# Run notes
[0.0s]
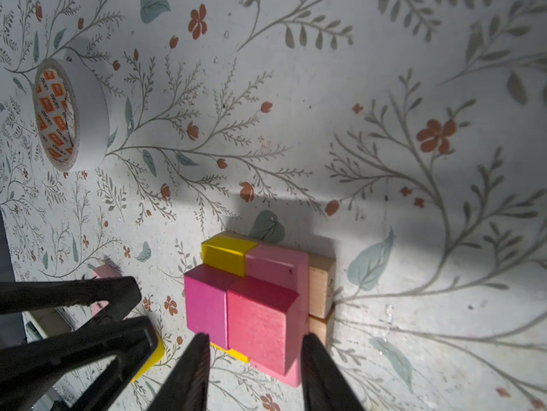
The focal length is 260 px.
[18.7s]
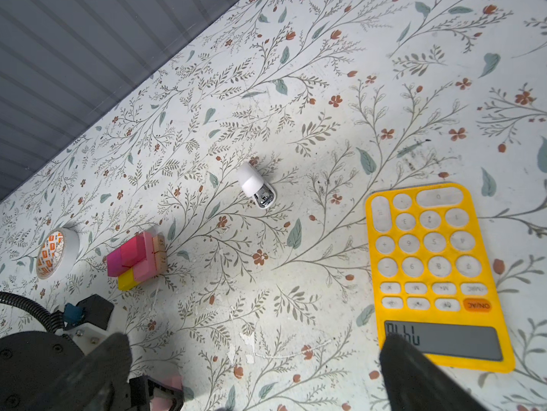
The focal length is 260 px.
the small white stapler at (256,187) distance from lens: 29.3 cm
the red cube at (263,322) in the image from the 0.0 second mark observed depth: 11.0 cm
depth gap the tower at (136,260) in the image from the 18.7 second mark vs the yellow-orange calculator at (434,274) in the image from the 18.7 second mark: 11.6 cm
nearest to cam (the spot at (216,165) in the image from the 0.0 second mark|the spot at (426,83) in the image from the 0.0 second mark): the spot at (426,83) in the image from the 0.0 second mark
